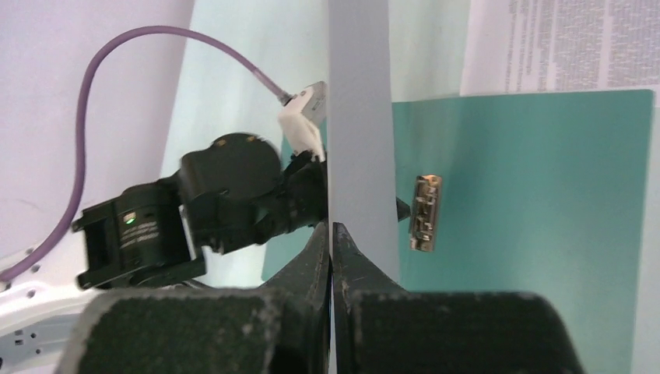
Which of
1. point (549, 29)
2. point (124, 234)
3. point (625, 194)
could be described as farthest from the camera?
point (549, 29)

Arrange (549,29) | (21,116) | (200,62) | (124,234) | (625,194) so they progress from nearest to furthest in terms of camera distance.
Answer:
(124,234) < (625,194) < (549,29) < (21,116) < (200,62)

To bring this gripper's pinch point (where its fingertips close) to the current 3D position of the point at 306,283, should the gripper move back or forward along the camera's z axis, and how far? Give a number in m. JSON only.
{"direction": "back", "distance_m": 0.070}

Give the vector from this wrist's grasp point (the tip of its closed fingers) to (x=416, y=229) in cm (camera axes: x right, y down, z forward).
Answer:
(11.2, 4.2, 29.7)

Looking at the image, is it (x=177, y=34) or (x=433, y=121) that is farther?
(x=177, y=34)

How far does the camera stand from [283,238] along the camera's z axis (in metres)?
0.572

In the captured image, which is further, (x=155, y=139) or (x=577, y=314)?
(x=155, y=139)

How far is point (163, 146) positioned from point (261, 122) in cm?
32.4

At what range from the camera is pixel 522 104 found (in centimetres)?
40.1

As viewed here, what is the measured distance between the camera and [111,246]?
0.833ft

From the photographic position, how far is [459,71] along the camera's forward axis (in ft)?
1.465

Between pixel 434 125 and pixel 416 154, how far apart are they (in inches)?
1.82

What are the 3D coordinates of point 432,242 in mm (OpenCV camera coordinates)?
(129, 75, 433)

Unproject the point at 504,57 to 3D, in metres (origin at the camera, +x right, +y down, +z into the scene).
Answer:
(0.215, -0.158, 0.418)

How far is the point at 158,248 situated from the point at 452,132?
36.4 centimetres

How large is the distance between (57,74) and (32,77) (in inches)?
1.60

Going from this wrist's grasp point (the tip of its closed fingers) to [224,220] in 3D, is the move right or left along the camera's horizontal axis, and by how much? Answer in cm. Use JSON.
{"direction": "left", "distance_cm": 8.5}

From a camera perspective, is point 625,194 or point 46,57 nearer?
point 625,194

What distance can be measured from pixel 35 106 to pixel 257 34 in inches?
17.40

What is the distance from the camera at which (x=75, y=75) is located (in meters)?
0.682

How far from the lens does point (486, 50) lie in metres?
0.431

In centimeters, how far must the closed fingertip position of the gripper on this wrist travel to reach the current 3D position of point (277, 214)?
15.9

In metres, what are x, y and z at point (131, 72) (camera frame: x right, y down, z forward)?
(-0.463, -0.258, 0.772)

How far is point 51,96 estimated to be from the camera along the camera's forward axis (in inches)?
25.74

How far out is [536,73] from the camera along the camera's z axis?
1.302 feet

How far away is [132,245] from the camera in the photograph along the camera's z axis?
25.1 centimetres

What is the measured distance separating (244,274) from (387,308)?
24.13 inches
